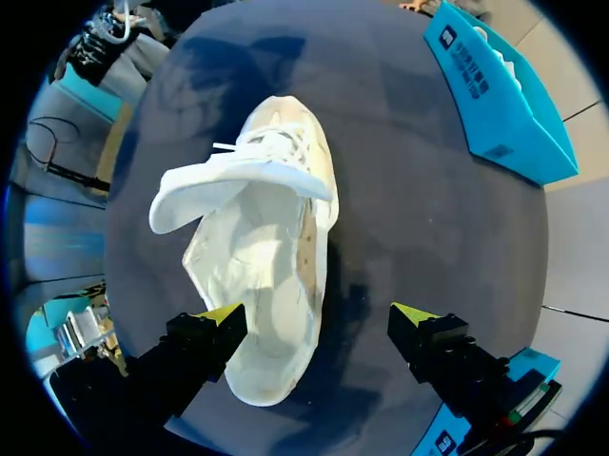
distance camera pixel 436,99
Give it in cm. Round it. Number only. 24
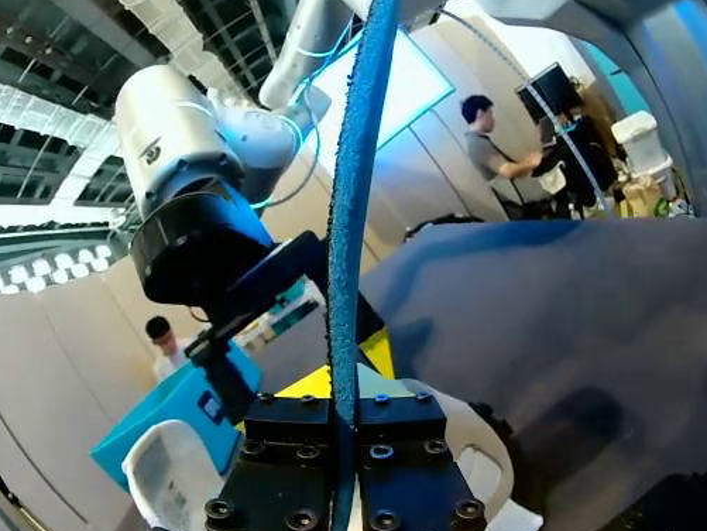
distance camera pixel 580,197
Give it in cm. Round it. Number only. 158
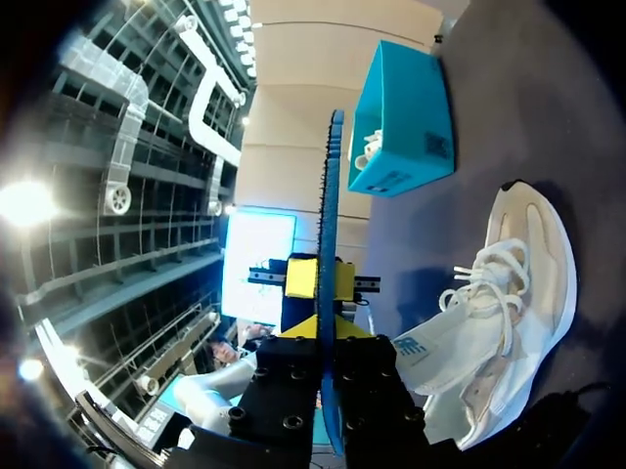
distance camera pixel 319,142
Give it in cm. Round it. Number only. 190
